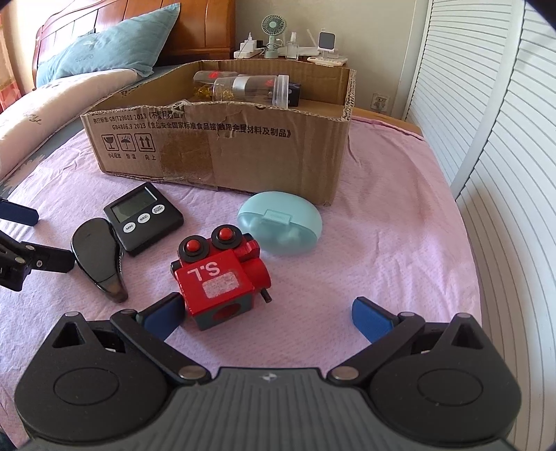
1. How far is the red toy train at (217, 281) from where the picture was taken (millimetres)?
131 millimeters
2. Please compare the point at (121, 150) and the point at (309, 207) and say which is nearer to the camera.
the point at (309, 207)
3. Estimate the distance between the camera and the point at (415, 99). Give it in millimetres.
908 millimeters
